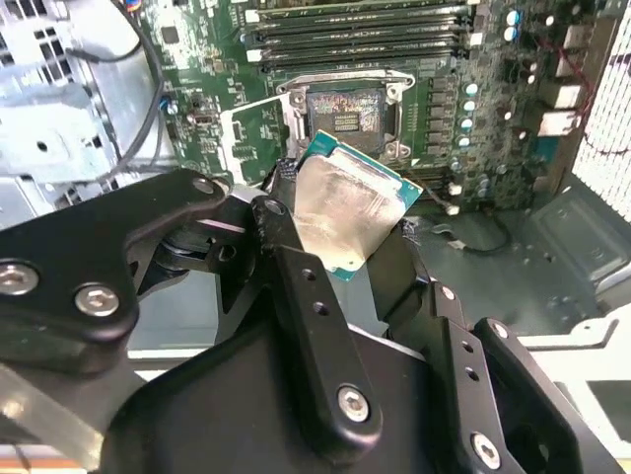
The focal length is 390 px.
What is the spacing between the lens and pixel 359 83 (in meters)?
0.288

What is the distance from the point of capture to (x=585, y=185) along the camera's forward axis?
271 mm

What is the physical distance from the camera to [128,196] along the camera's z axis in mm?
86

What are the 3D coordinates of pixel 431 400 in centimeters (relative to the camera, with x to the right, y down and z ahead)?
(2.4, 3.4, 8.0)

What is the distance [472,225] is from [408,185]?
8.76 inches

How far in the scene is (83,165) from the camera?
0.242m

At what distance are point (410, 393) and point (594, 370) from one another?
0.764 ft

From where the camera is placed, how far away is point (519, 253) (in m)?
0.303

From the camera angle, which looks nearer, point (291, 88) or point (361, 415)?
point (361, 415)

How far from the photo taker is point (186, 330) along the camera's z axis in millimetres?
258

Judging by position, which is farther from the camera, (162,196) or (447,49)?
(447,49)

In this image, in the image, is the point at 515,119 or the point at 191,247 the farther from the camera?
the point at 515,119

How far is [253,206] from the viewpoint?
112mm

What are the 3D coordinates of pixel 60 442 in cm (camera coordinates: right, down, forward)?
(-3.6, 3.0, 5.5)

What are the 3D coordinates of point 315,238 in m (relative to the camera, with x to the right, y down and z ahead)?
(0.001, 0.001, 0.152)

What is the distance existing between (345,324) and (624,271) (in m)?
0.219

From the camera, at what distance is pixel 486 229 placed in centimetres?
33.0

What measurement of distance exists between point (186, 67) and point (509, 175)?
27.3 centimetres

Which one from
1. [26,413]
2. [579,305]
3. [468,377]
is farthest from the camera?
[579,305]

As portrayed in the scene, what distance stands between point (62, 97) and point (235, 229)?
7.58 inches

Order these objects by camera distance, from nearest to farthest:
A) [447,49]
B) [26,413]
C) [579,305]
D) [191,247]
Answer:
[26,413], [191,247], [579,305], [447,49]

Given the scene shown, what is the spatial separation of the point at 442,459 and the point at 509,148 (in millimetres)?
305

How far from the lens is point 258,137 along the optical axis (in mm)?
316
